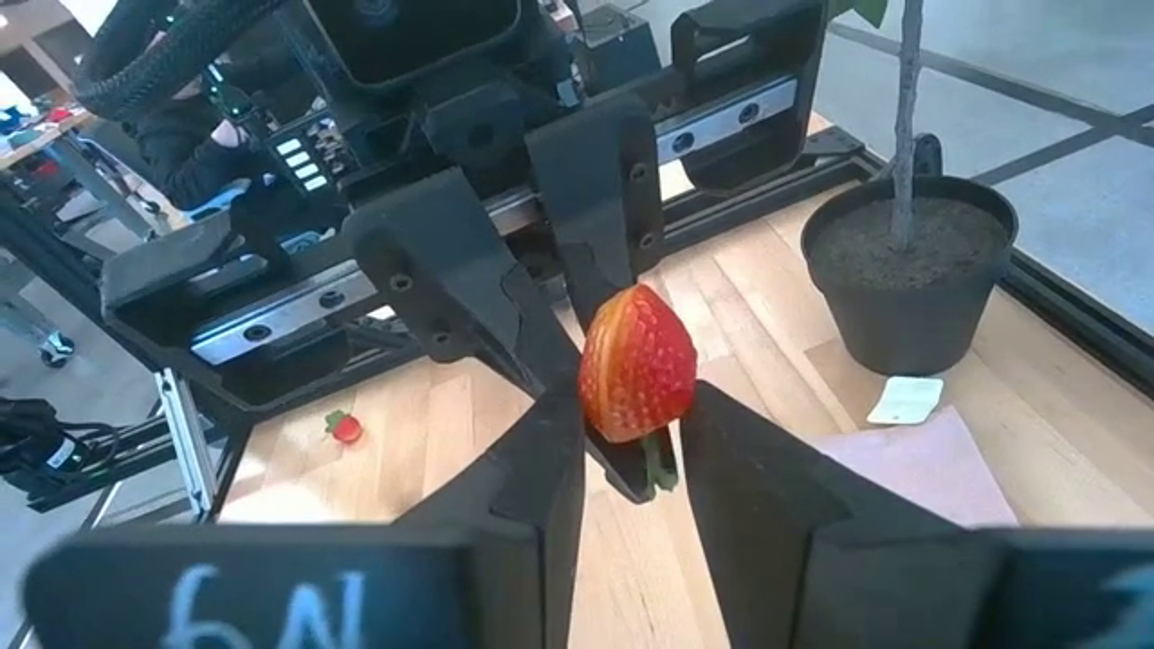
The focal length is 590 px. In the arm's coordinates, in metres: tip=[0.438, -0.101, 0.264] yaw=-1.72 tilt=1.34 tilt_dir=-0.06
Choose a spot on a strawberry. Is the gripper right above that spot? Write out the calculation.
Strawberry: at (639, 359)
Where the gripper would land: (635, 426)
Error right in the image ≈ 0.006 m
Error up in the image ≈ -0.003 m
Image right, in the arm's axes = (cos(yaw), sin(yaw)) = (cos(-1.72), sin(-1.72)) = (-0.149, -0.989)
Image up, in the arm's axes = (-sin(yaw), cos(yaw)) = (0.989, -0.149)
Move = error right × image right + error up × image up = 0.006 × (-0.149, -0.989) + (-0.003) × (0.989, -0.149) = (-0.004, -0.005) m
Goal = tip + move = (0.438, -0.101) + (-0.004, -0.005) = (0.434, -0.106) m
Length of the move = √((-0.004)² + (-0.005)²) = 0.006 m
Lined up (within 0.02 m)? 0.006 < 0.02, so yes
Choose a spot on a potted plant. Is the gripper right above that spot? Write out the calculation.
Potted plant: at (907, 240)
Where the gripper would land: (635, 426)
Error right in the image ≈ 0.149 m
Error up in the image ≈ 0.247 m
Image right, in the arm's axes = (cos(yaw), sin(yaw)) = (cos(-1.72), sin(-1.72)) = (-0.149, -0.989)
Image up, in the arm's axes = (-sin(yaw), cos(yaw)) = (0.989, -0.149)
Move = error right × image right + error up × image up = 0.149 × (-0.149, -0.989) + 0.247 × (0.989, -0.149) = (0.222, -0.184) m
Goal = tip + move = (0.438, -0.101) + (0.222, -0.184) = (0.660, -0.285) m
Length of the move = √(0.222² + (-0.184)²) = 0.288 m
Lined up (within 0.02 m)? 0.288 ≥ 0.02, so no
